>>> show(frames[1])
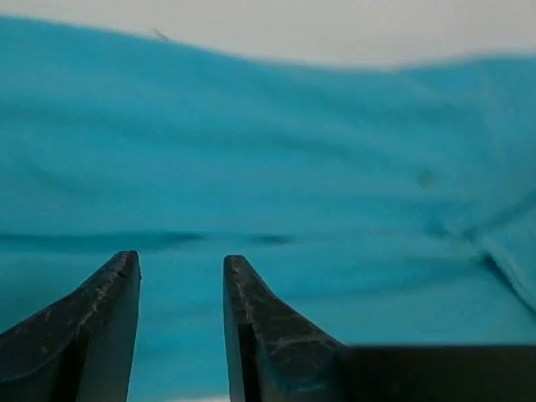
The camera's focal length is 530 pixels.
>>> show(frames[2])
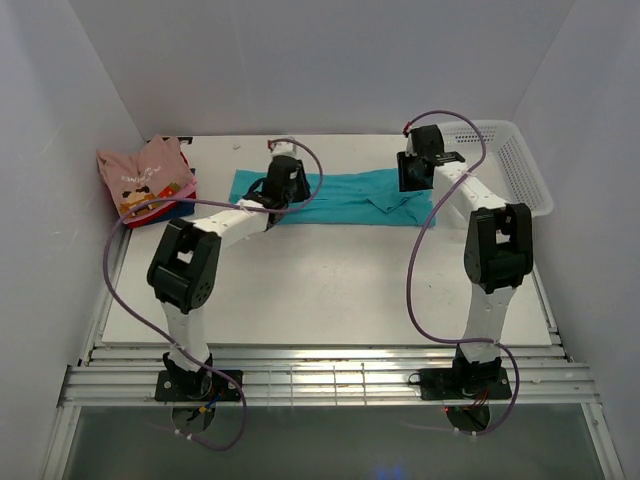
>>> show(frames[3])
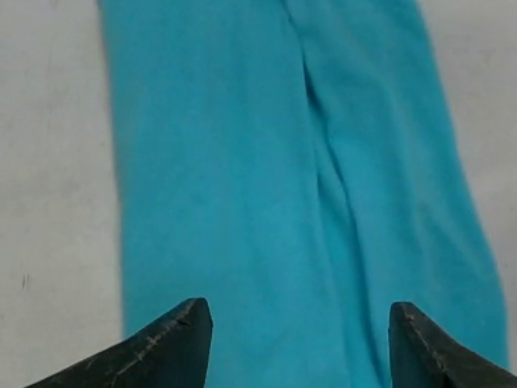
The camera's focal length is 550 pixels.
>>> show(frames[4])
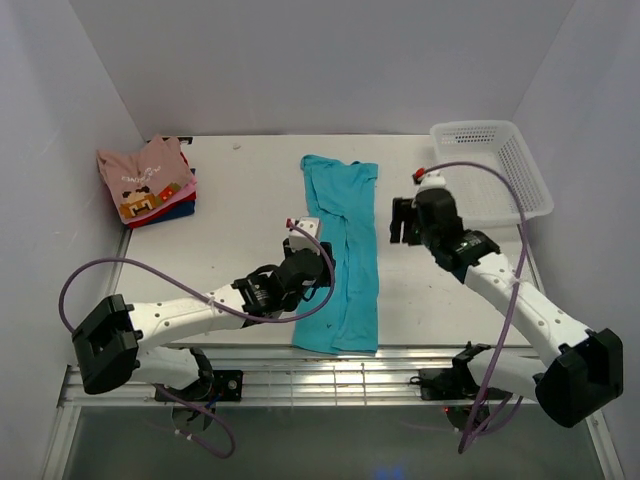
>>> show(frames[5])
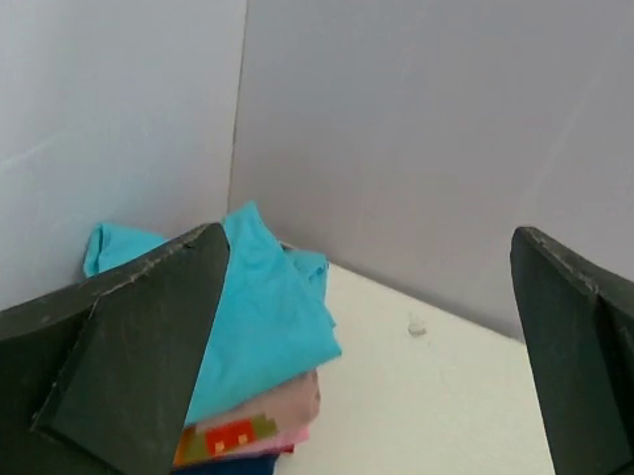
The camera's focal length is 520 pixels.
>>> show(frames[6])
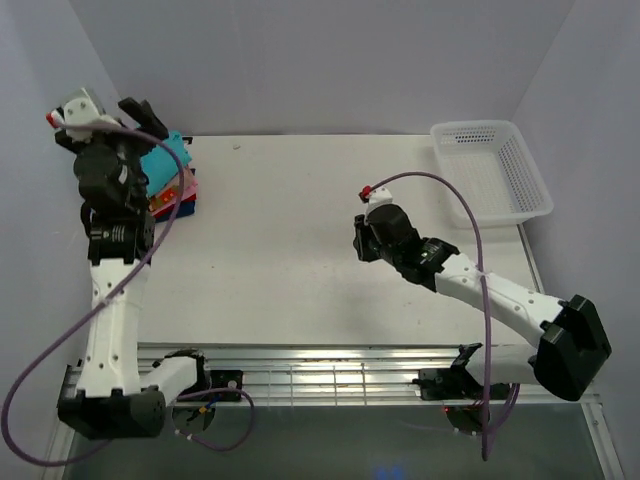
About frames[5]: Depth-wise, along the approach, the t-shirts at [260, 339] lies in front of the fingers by nine centimetres.
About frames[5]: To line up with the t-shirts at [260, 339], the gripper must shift left.
